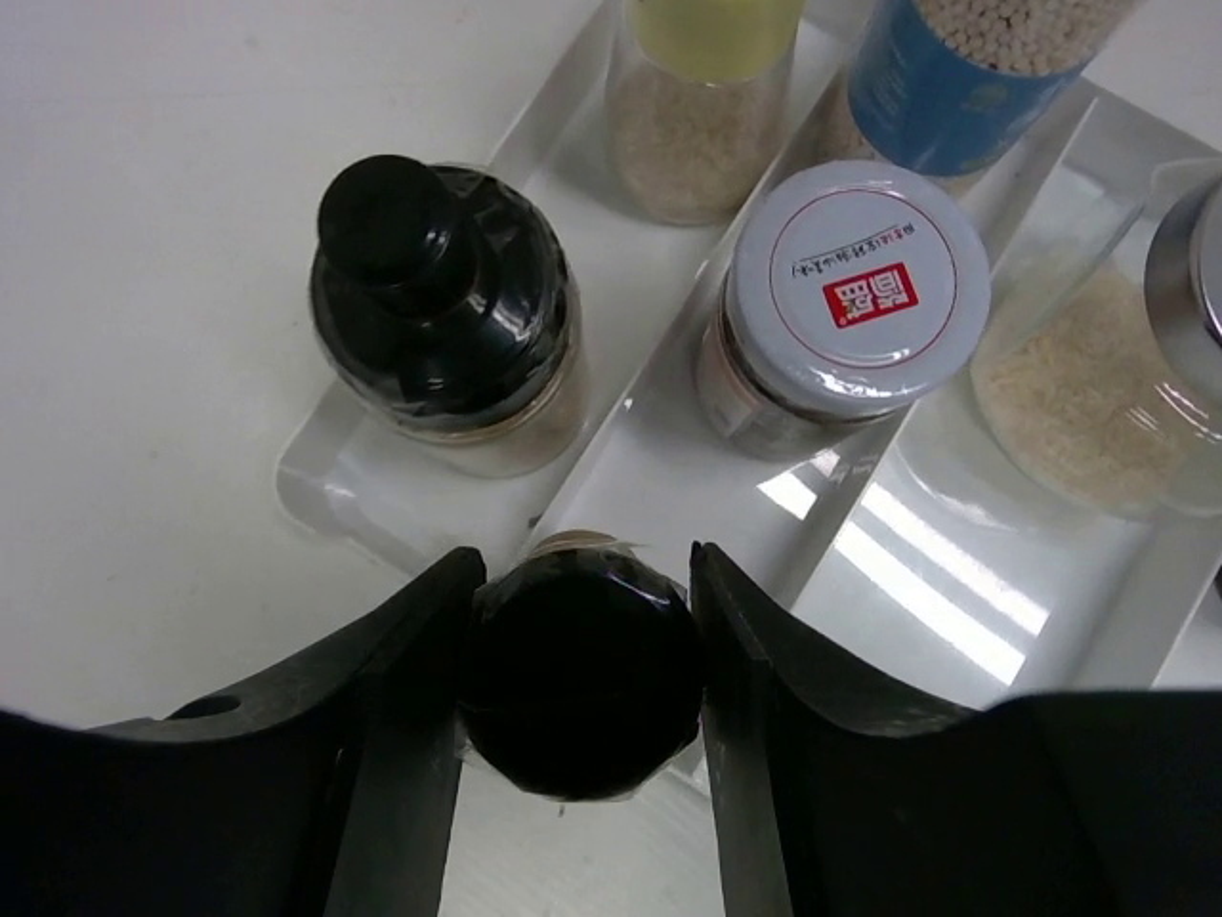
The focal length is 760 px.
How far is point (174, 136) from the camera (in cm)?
28.5
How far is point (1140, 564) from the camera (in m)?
0.26
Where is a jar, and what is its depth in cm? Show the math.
Pixel: (854, 295)
Edges: (772, 192), (888, 413)
Apparent span = sqrt((888 - 772)^2 + (413 - 192)^2) = 250 px
Real span: about 6.0 cm
Depth = focal length * real span / apparent span = 760 * 6.0 / 250 = 18.2 cm
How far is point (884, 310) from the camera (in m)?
0.17
